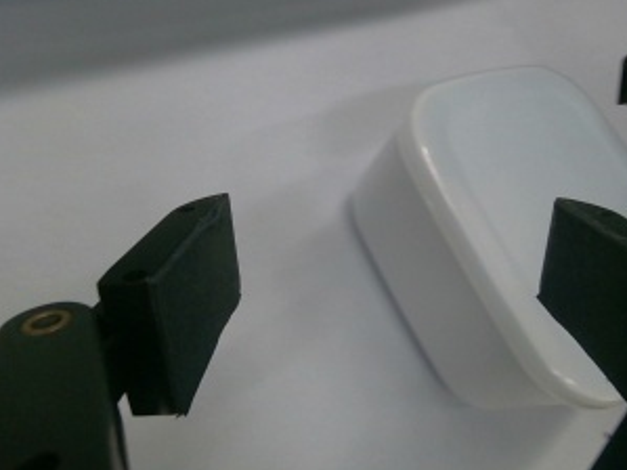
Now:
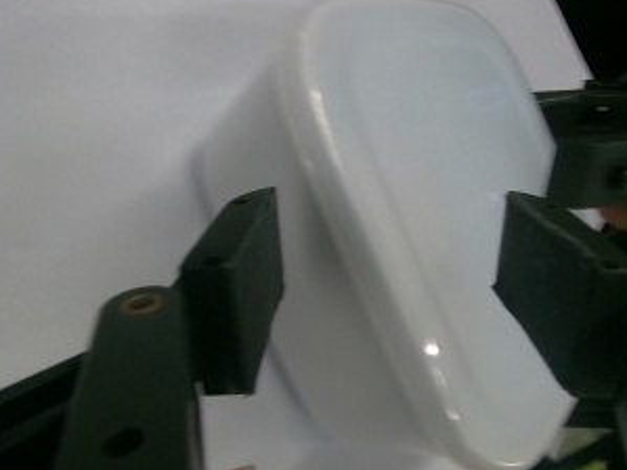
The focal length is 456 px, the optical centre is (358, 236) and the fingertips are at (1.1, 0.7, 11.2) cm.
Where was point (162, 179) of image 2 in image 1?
[324, 223]
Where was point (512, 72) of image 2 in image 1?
[588, 105]
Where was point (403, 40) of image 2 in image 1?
[487, 101]
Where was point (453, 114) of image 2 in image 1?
[533, 147]
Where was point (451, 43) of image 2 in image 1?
[527, 94]
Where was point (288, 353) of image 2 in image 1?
[423, 334]
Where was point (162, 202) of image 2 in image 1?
[324, 239]
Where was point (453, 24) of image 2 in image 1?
[528, 80]
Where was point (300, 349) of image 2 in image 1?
[432, 331]
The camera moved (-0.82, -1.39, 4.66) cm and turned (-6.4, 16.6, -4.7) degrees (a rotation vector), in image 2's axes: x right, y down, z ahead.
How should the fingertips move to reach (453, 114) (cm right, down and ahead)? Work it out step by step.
In image 1: (533, 147)
Lens distortion: small
With the camera's turn undone = (533, 147) rotated by (6.4, -16.6, 4.7) degrees = (404, 109)
Disparity in x = 404 − 453 = -49 px
Pixels from centre = 404 − 358 = 46 px
Depth = (focal length × move right − pixels from centre × move ahead) ÷ disparity = (456 × (-0.82) − 46 × 4.66) ÷ (-49) = (-373.92 − 214.36) ÷ (-49) = -588.28 ÷ (-49) = 12.0 cm
Right of the camera = (x − centre x) × depth ÷ focal length = (453 − 358) × 12.0 ÷ 456 = 2.5 cm
Down from the camera = (y − centre y) × depth ÷ focal length = (114 − 236) × 12.0 ÷ 456 = -3.2 cm
From the fingertips = (right, down, depth) − fingertips = (2.5, -3.2, 12.0) − (1.1, 0.7, 11.2) = (1.4, -3.9, 0.8) cm
Would closing now pinch that exact spot? no
